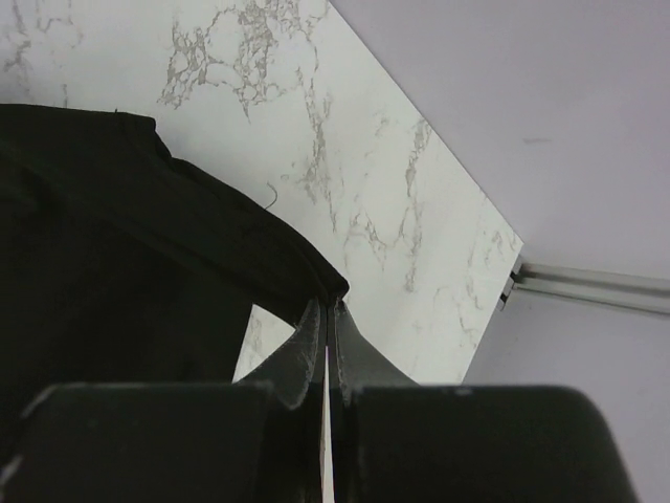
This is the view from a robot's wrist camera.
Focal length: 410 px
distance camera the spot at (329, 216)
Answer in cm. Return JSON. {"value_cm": 30.8}
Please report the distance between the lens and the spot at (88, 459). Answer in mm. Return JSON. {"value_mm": 31}
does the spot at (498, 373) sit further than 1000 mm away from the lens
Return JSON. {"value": false}
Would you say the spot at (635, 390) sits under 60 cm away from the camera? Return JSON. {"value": true}
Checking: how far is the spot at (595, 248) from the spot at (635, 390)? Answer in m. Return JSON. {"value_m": 0.135}
